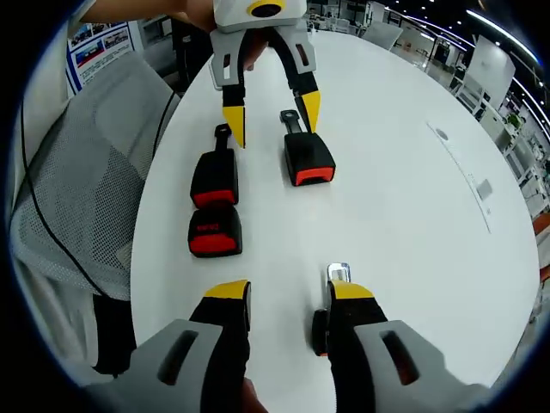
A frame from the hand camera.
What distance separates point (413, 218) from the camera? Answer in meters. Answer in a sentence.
The image puts point (413, 218) at a depth of 0.20 m.
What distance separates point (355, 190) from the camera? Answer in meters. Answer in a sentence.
The image puts point (355, 190) at a depth of 0.21 m.
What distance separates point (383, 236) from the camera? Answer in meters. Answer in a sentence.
The image puts point (383, 236) at a depth of 0.18 m.
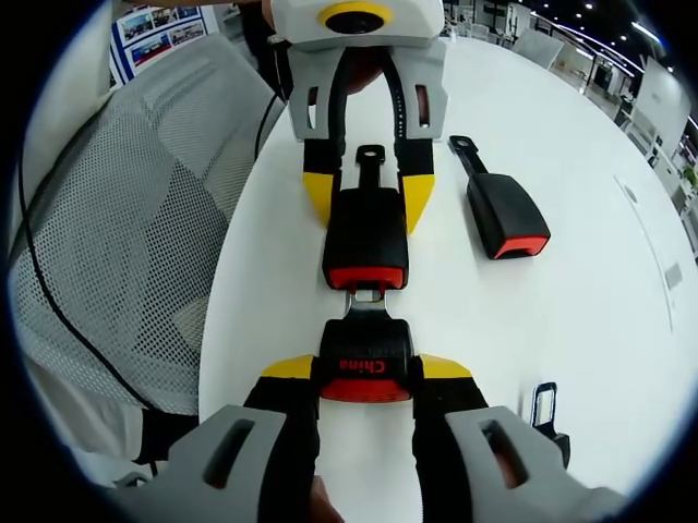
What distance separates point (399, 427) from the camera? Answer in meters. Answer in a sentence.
The image puts point (399, 427) at a depth of 0.11 m.
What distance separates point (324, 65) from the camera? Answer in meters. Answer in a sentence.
The image puts point (324, 65) at a depth of 0.09 m.
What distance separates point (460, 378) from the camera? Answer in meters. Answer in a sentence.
The image puts point (460, 378) at a depth of 0.08 m.
